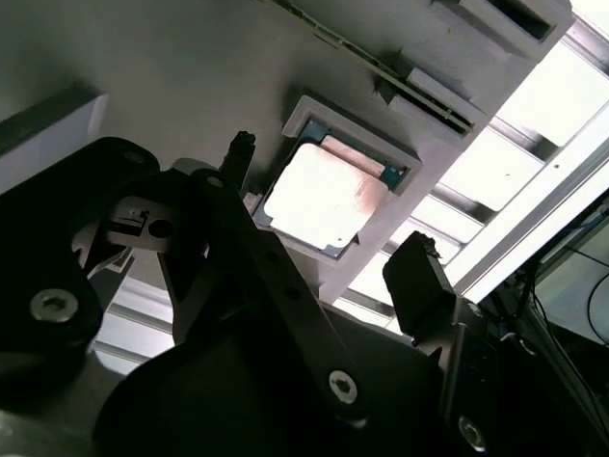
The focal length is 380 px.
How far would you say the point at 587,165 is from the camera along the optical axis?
0.178m

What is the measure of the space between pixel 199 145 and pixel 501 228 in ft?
0.511

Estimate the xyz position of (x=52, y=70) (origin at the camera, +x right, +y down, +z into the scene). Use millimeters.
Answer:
(-99, -62, 147)

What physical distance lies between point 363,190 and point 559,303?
1.327 metres

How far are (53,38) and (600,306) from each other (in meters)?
1.523

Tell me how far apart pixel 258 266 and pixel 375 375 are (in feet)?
0.107

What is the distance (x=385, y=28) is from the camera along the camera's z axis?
0.138 meters

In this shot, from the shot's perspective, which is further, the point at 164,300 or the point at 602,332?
the point at 602,332

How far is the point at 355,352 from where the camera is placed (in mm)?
79

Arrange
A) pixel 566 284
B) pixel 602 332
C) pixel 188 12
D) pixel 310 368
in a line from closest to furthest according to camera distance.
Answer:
1. pixel 310 368
2. pixel 188 12
3. pixel 566 284
4. pixel 602 332

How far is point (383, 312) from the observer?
0.235 metres

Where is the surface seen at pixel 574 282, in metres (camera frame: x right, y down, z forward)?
(0.815, 0.161, 1.147)

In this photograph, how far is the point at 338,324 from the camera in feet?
0.276

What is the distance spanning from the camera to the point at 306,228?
172 millimetres

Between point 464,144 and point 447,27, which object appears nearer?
point 447,27

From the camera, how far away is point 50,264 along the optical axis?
6.4 cm

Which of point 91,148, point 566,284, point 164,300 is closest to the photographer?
point 91,148

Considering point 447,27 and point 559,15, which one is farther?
point 447,27

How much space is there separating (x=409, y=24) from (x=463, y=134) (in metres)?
0.045

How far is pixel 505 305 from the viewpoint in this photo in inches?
39.47

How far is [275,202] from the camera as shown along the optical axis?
164mm

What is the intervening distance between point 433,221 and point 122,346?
210 millimetres

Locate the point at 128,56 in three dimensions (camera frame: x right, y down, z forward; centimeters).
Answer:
(-6.7, -6.6, 14.4)
